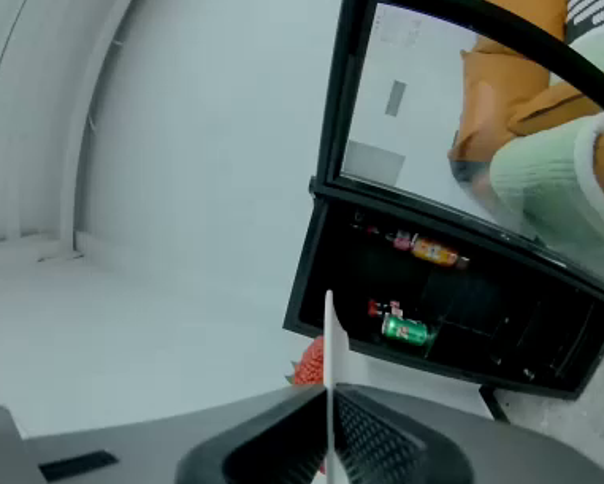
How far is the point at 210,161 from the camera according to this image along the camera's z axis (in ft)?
3.808

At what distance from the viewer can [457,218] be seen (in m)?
0.411

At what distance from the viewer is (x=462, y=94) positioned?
0.996 ft

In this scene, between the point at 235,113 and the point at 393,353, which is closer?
the point at 393,353

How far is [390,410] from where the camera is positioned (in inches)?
2.77

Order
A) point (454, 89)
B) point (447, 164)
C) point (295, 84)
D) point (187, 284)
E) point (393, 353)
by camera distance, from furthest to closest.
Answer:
point (187, 284)
point (295, 84)
point (393, 353)
point (447, 164)
point (454, 89)

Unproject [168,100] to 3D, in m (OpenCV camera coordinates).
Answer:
(-0.736, -0.778, 1.178)

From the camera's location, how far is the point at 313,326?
1.887 feet

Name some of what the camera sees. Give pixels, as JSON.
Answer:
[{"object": "plate", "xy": [333, 330]}, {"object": "strawberry", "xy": [306, 367]}]

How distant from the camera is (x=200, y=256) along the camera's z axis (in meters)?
1.246

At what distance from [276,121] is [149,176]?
0.791 meters

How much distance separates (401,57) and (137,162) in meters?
1.492

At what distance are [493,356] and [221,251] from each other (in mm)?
1237

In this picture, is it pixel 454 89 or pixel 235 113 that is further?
pixel 235 113

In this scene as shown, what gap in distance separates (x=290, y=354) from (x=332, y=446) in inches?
40.29

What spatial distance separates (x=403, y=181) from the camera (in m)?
0.435

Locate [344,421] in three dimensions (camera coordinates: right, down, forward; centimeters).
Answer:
(1.7, 7.9, 8.7)

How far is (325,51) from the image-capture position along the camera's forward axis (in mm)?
952
